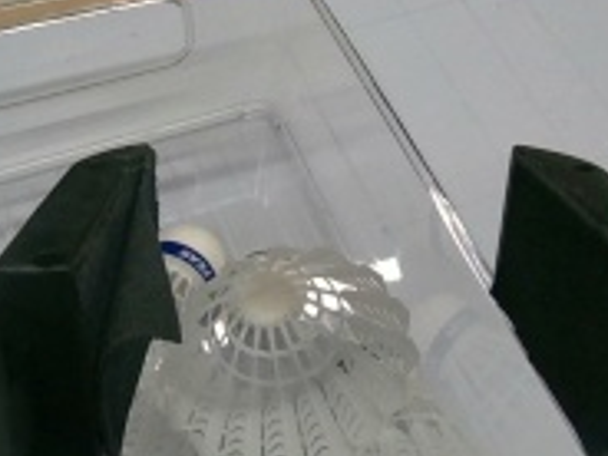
(1) Please give distance of the white shuttlecocks @ <305, 348> from the spot at pixel <408, 57>. A rough figure will do. Write numbers in words.
Solution: Eighteen centimetres.
(2) Which is at less depth: the white shuttlecocks @ <305, 348> or the spot at pixel <338, 203>?
Solution: The white shuttlecocks @ <305, 348>.
(3) Is the spot at pixel <418, 123> more in the foreground than the spot at pixel <180, 368>? Yes or no?
Solution: No.
